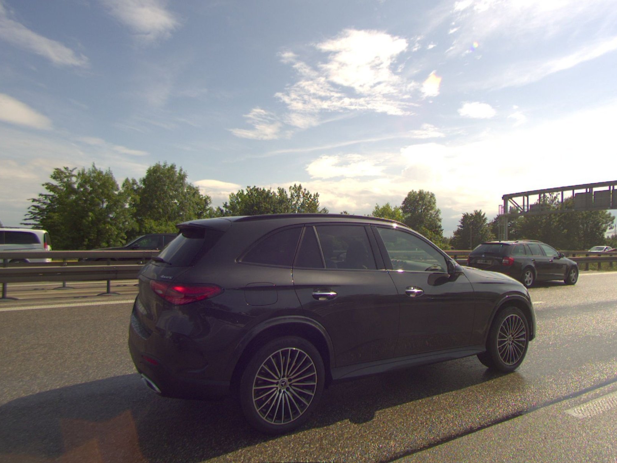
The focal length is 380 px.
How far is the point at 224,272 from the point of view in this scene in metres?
2.61

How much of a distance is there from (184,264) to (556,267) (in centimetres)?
1406

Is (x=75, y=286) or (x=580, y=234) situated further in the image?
(x=580, y=234)

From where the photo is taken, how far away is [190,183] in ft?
130

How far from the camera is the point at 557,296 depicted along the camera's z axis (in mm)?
9566

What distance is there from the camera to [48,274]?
8.30 m

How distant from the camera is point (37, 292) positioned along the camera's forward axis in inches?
362

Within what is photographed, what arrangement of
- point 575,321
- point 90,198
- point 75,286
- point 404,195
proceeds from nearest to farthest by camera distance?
point 575,321, point 75,286, point 90,198, point 404,195

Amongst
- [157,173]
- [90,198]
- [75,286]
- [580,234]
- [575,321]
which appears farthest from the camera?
[580,234]

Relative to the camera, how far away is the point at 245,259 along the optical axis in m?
2.84

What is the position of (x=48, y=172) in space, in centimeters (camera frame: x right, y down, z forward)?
(-2654, -580, 3838)

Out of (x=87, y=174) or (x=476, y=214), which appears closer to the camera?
(x=87, y=174)

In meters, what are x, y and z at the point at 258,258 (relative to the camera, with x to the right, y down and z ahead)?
(-0.48, 0.25, 3.55)

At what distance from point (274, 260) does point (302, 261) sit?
1056 millimetres

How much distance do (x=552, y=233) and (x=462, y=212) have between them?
14315mm

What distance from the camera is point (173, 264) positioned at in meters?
2.62

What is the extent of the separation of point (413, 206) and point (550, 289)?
40953 millimetres

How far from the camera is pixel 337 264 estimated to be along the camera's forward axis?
10.6 feet

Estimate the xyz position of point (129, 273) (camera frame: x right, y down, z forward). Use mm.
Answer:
(-1151, 260, 2418)

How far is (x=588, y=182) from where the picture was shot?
4319 cm

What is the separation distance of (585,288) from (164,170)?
34338mm

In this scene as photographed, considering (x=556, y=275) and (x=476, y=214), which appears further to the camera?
(x=476, y=214)

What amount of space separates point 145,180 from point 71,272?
1207 inches
